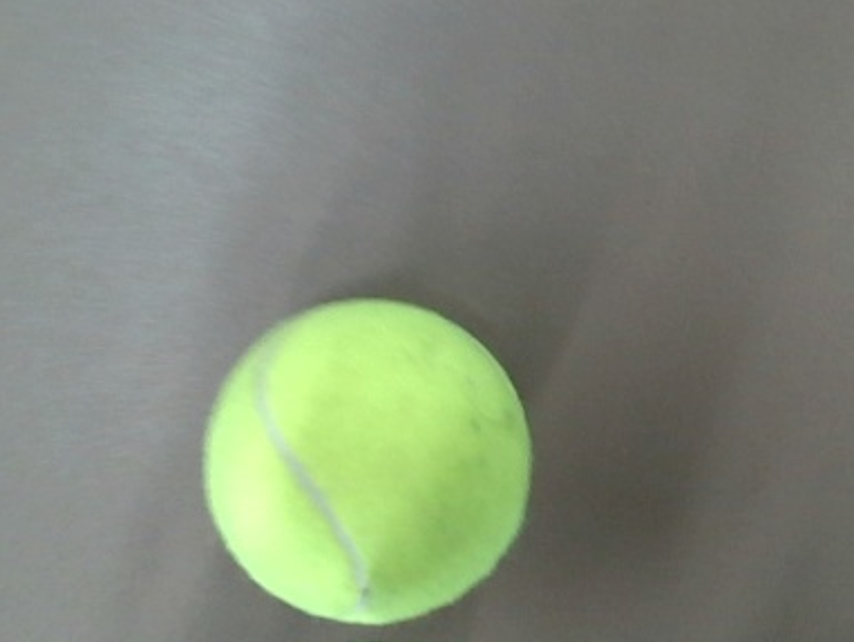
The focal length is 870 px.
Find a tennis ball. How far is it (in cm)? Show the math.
Position in the image: (369, 439)
Opposite edges: (204, 461), (528, 461)
Size in the image = 528 - 204 = 324 px
Real size ≈ 6.5 cm
Distance from the camera = focal length · real size / size in the image = 870 · 6.5 / 324 = 17.5 cm
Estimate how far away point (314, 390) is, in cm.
16.6
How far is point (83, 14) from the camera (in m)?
0.19
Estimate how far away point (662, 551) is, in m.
0.22
